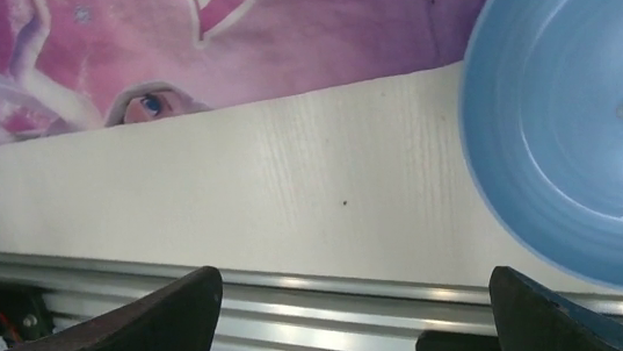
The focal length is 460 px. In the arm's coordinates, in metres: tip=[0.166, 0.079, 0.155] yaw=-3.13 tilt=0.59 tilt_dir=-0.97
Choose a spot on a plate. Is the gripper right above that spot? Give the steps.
Plate: at (599, 100)
Going straight down, the gripper lands at: (439, 157)
Error right in the picture ~ 0.080 m
Error up in the picture ~ 0.040 m
Picture right, in the arm's axes = (cos(yaw), sin(yaw)) = (cos(-3.13), sin(-3.13)) = (-1.000, -0.012)
Picture up, in the arm's axes = (-sin(yaw), cos(yaw)) = (0.012, -1.000)
Move = error right * picture right + error up * picture up = 0.080 * (-1.000, -0.012) + 0.040 * (0.012, -1.000) = (-0.080, -0.041) m
Target = tip + move = (0.166, 0.079) + (-0.080, -0.041) = (0.086, 0.038) m
Length of the move = sqrt((-0.080)**2 + (-0.041)**2) = 0.090 m
Lined up (within 0.02 m)? 0.090 >= 0.02, so no
